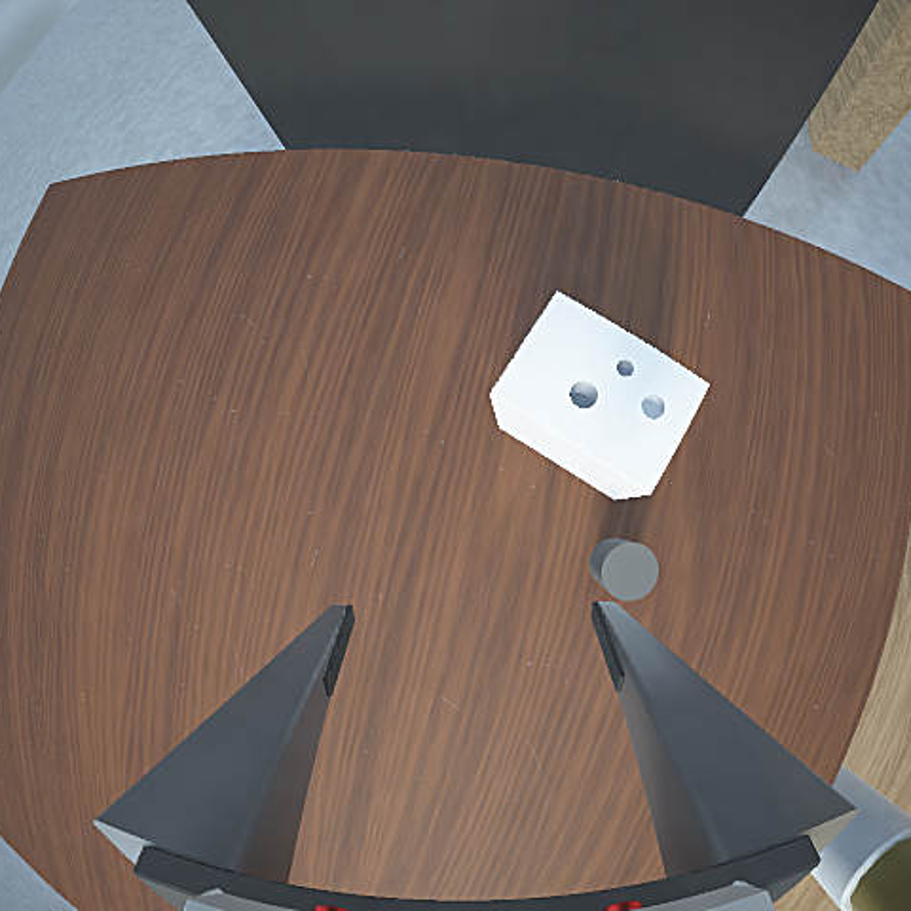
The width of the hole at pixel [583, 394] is 0.01 metres.
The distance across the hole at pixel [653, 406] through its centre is 0.01 metres.
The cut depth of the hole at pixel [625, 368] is 0.01 metres.
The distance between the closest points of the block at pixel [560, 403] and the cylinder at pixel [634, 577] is 0.02 metres.
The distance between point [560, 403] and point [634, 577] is 0.08 metres.
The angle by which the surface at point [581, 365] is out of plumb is 90 degrees.
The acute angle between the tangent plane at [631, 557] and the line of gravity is 90 degrees.
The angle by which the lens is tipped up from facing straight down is 10 degrees.
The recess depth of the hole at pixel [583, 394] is 0.02 metres.
